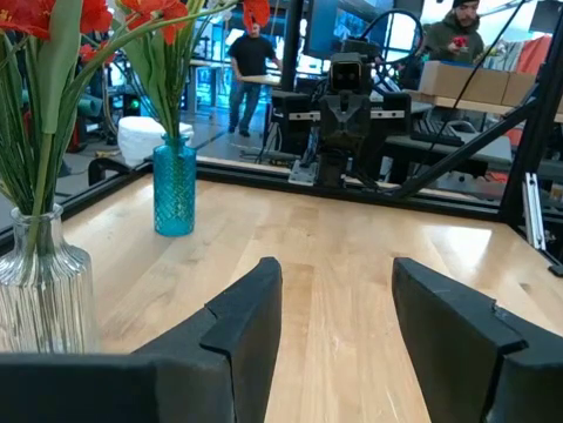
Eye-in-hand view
Okay, pixel 275,173 versus the blue vase seen at 175,187: which one's closer to the camera? Use a full sentence.
When pixel 275,173 and the blue vase seen at 175,187 are compared by distance to the camera, the closer is the blue vase seen at 175,187.
Given 7 metres, is pixel 205,80 nearer the camera than that?
Yep
dist the blue vase seen at 175,187 to pixel 205,80 in m? Use a full sentence.
The estimated distance from pixel 205,80 to the blue vase seen at 175,187 is 4.061 metres.
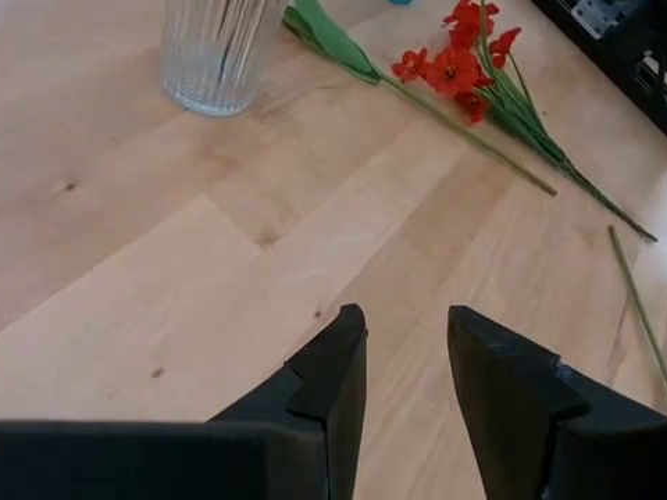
Okay, pixel 356,203 versus pixel 149,306: which one's closer to the camera? Use a full sentence.
When pixel 356,203 and pixel 149,306 are compared by distance to the camera, the closer is pixel 149,306.
Given 0.2 metres, is pixel 563,227 nearer the camera than that?
Nope
dist pixel 563,227 to pixel 149,306 in m? Use a full sentence.
The estimated distance from pixel 149,306 to pixel 563,227 is 0.328 metres.
